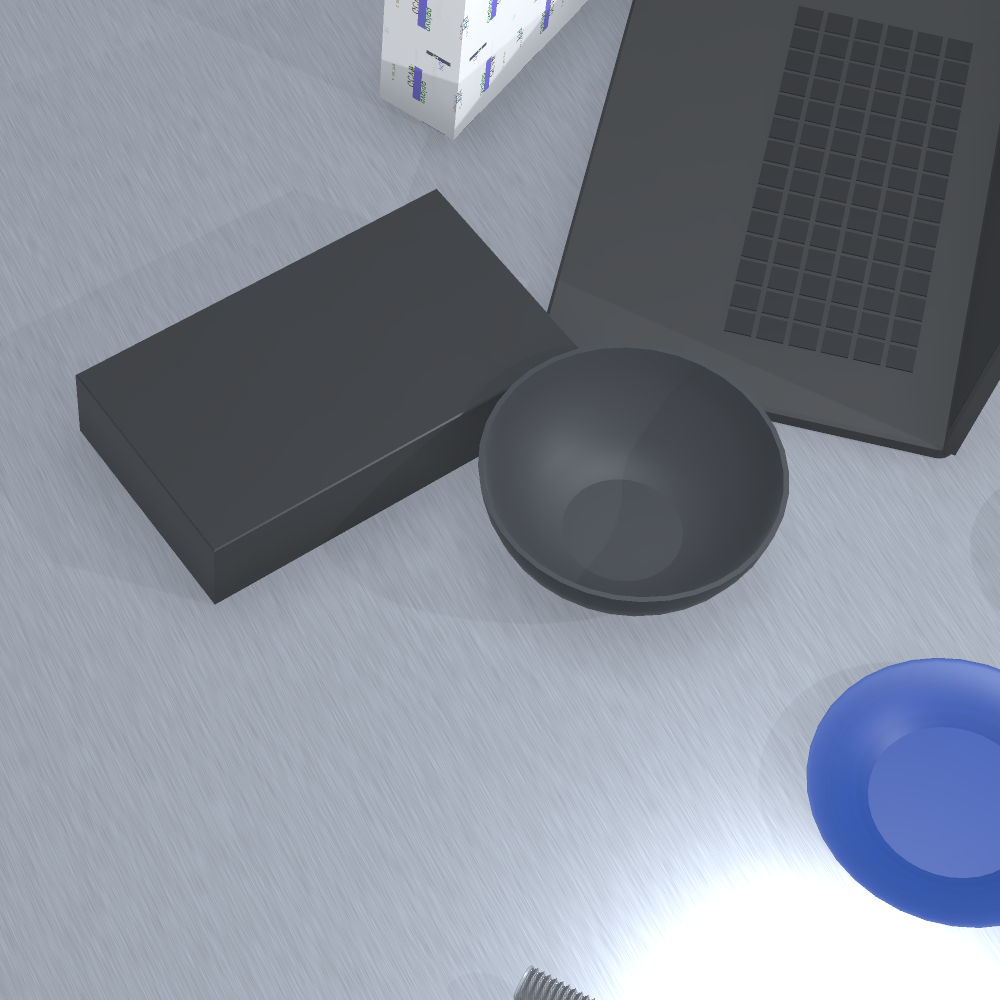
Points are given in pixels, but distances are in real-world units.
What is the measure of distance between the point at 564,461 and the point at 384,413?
11.1 centimetres

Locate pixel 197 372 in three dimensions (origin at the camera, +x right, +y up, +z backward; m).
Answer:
(-0.165, 0.070, -1.622)

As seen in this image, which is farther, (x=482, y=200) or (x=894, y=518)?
(x=482, y=200)

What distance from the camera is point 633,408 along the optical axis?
1663 millimetres

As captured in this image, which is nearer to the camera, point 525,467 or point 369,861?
point 369,861

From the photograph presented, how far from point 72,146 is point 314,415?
0.913 ft

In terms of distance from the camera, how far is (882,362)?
171.2 centimetres

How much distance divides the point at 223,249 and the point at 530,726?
0.36 meters

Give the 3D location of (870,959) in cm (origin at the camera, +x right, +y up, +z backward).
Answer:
(18.9, -23.4, -151.5)

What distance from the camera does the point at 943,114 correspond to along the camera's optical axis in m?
1.82

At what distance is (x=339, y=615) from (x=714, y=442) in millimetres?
231

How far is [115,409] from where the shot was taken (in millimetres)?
1605

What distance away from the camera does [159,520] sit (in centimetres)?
161.5

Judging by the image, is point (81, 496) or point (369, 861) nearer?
point (369, 861)

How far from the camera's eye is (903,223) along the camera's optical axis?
5.804 ft

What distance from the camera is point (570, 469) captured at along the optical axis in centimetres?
166.1

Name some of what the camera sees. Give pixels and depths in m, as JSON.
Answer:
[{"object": "laptop", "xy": [803, 208], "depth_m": 1.770}, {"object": "box", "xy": [316, 392], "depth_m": 1.620}]

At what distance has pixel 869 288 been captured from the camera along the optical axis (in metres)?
1.74
